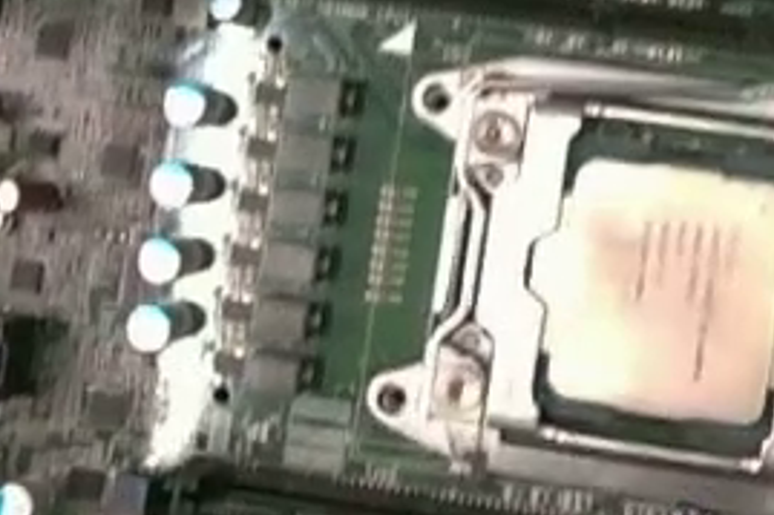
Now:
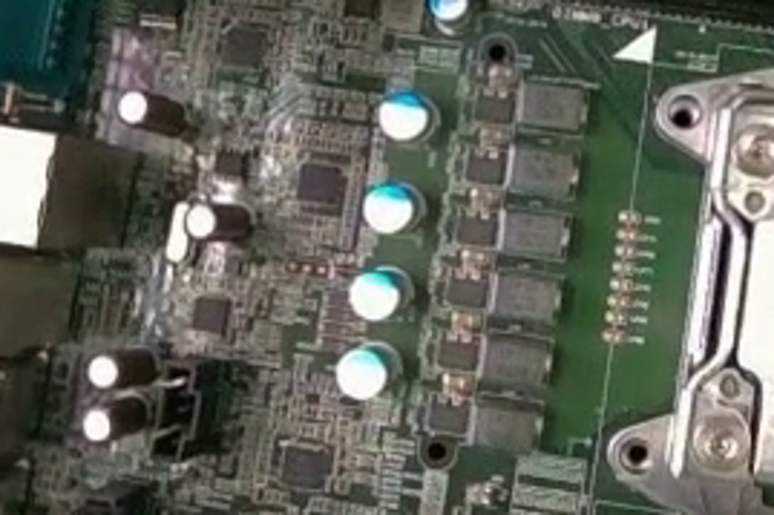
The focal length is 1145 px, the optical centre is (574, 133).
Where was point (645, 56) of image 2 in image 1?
[406, 47]
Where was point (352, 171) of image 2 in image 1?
[150, 149]
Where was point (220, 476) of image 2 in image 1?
[36, 416]
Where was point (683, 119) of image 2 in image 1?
[438, 103]
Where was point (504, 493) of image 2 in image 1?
[280, 431]
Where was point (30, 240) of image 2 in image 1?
out of view
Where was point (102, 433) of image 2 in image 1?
out of view
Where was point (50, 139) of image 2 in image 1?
out of view
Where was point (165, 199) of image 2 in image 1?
out of view
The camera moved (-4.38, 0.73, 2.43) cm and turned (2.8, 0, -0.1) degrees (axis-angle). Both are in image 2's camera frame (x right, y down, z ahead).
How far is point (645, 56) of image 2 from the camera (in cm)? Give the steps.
Same point in image 1: (406, 47)
Lens distortion: small
Without the rotation = (406, 47) rotated by (-2.8, 0, 0.1) degrees = (407, 103)
Parallax in x = 407 − 645 = -238 px
Pixels from centre = 407 − 574 = -167 px
Depth = (focal length × move right − pixels from centre × move ahead) / parallax = (1145 × (-4.38) − (-167) × 2.43) / (-238) = (-5015.1 − (-405.81)) / (-238) = -4609.29 / (-238) = 19.4 cm
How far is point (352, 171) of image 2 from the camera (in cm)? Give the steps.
Same point in image 1: (150, 149)
Lens distortion: small
Without the rotation = (150, 149) rotated by (-2.8, 0, 0.1) degrees = (149, 204)
Parallax in x = 149 − 352 = -203 px
Pixels from centre = 149 − 574 = -425 px
Depth = (focal length × move right − pixels from centre × move ahead) / parallax = (1145 × (-4.38) − (-425) × 2.43) / (-203) = (-5015.1 − (-1032.75)) / (-203) = -3982.35 / (-203) = 19.6 cm
